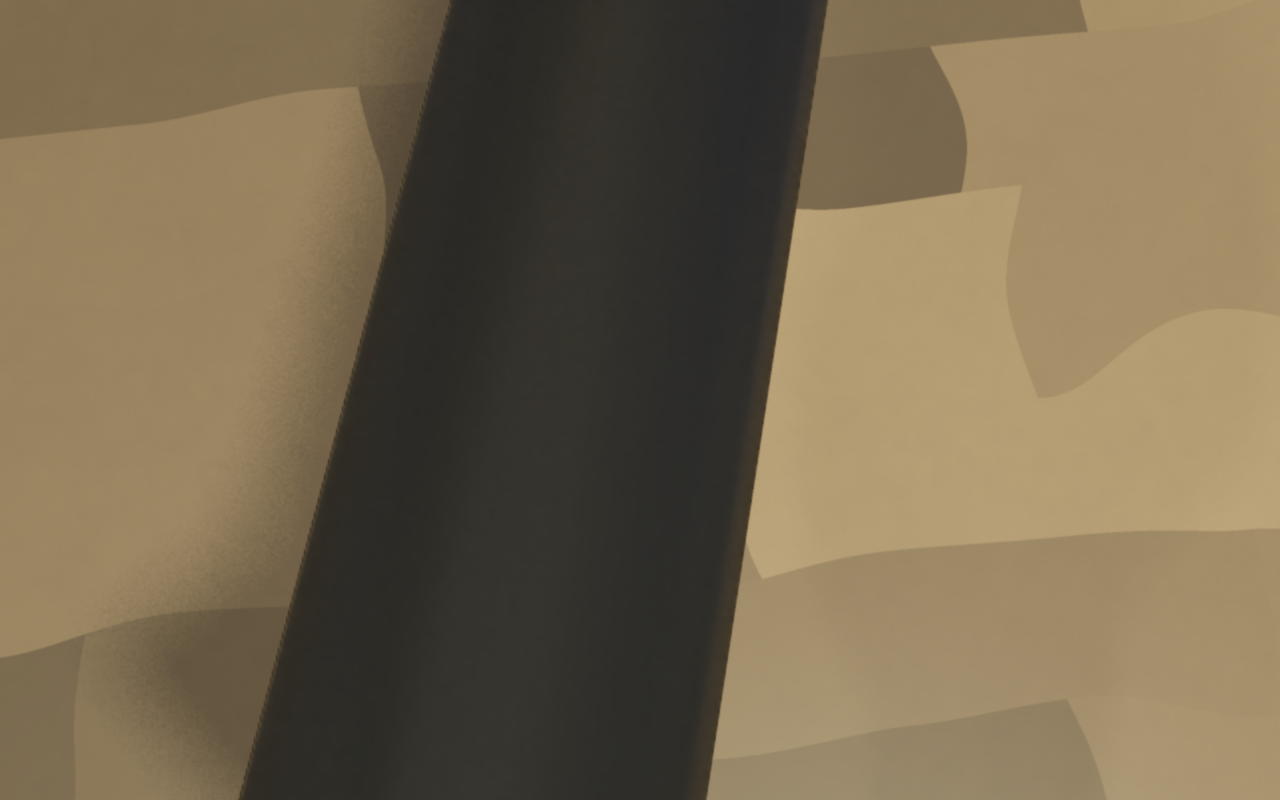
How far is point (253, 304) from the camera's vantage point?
47.6 centimetres

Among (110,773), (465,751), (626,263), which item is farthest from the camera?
(110,773)

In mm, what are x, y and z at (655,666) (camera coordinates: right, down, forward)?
(1, 22, 192)

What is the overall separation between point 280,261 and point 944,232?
0.454 feet

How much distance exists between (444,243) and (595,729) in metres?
0.050

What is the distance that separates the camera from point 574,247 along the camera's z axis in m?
0.207

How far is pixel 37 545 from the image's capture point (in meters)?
0.467

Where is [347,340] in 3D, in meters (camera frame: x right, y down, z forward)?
(-0.060, -0.012, 0.474)

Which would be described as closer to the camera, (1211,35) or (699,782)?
(699,782)

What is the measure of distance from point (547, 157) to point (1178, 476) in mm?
287

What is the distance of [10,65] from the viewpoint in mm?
484

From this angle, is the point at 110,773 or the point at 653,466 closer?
the point at 653,466

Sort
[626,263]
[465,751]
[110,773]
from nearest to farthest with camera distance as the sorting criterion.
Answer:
[465,751]
[626,263]
[110,773]

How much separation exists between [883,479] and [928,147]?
0.071 meters

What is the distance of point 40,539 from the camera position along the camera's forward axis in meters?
0.468

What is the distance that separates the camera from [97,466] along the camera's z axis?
1.542 feet

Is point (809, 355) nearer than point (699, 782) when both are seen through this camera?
No

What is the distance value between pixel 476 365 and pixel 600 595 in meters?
0.024

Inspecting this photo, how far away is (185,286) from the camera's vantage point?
1.562 feet

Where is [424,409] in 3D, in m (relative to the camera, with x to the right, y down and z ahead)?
(-0.019, 0.001, 0.200)

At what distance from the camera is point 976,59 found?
484mm

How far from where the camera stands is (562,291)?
20.4 centimetres
